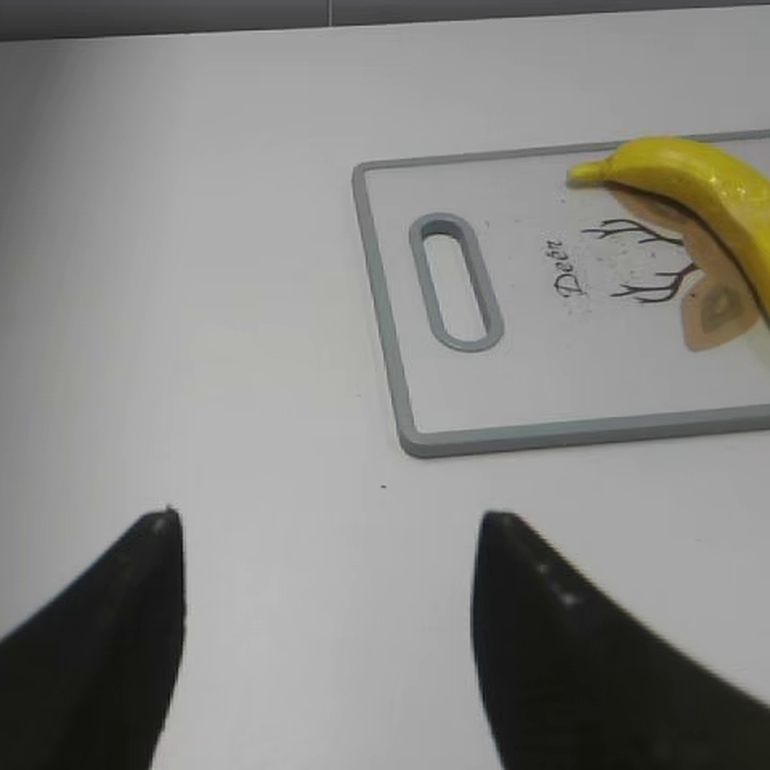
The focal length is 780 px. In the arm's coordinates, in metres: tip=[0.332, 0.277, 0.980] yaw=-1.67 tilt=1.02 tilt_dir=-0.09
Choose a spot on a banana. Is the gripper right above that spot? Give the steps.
Banana: at (764, 231)
Where the gripper would land: below the picture
Gap right in the picture ≈ 0.238 m
Gap up in the picture ≈ 0.274 m
Picture right, in the arm's axes = (cos(yaw), sin(yaw)) = (cos(-1.67), sin(-1.67)) = (-0.099, -0.995)
Picture up, in the arm's axes = (-sin(yaw), cos(yaw)) = (0.995, -0.099)
Move = gap right × picture right + gap up × picture up = 0.238 × (-0.099, -0.995) + 0.274 × (0.995, -0.099) = (0.249, -0.264) m
Goal = tip + move = (0.332, 0.277) + (0.249, -0.264) = (0.581, 0.013) m
Length of the move = √(0.249² + (-0.264)²) = 0.363 m
Lined up (within 0.02 m)? 0.363 ≥ 0.02, so no
